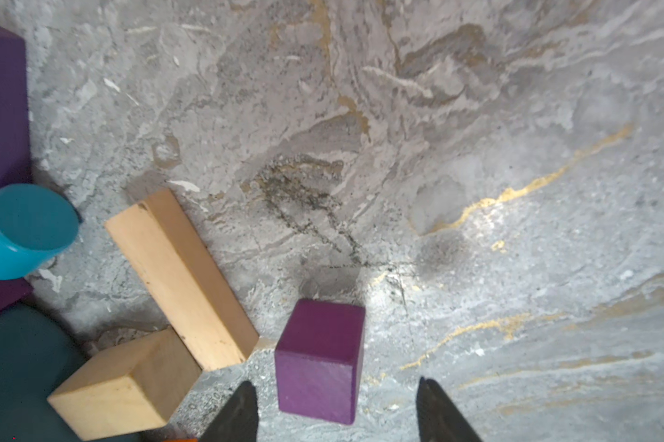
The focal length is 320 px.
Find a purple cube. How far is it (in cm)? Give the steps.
Pixel: (320, 345)
Opposite edges: (274, 355), (361, 366)
Size in pixels = √((361 − 274)² + (366 − 355)²) = 88 px
Real size ≈ 3.0 cm
Distance = focal length × real size ÷ size in pixels = 320 × 3.0 ÷ 88 = 10.9 cm
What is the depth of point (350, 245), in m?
0.123
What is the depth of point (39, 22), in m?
0.115
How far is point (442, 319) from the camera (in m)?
0.127
